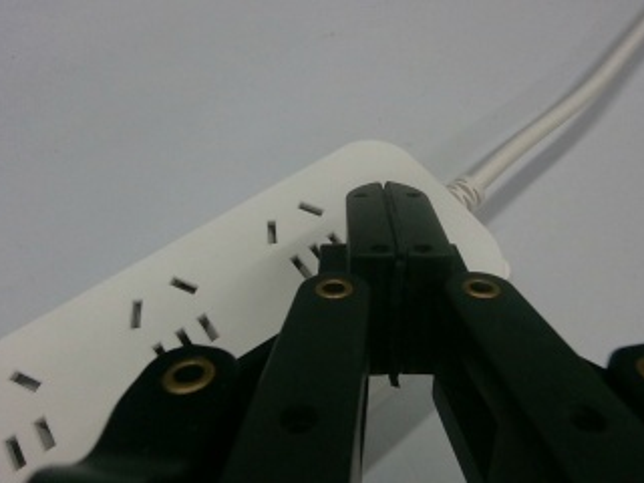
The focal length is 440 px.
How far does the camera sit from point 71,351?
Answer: Roughly 11.4 cm.
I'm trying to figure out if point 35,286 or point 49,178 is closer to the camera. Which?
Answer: Point 35,286.
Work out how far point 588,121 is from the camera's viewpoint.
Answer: Roughly 19.6 cm.
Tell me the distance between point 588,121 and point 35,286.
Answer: Roughly 23.8 cm.
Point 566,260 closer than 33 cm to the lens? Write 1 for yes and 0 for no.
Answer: 1
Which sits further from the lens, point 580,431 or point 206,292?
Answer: Point 206,292.
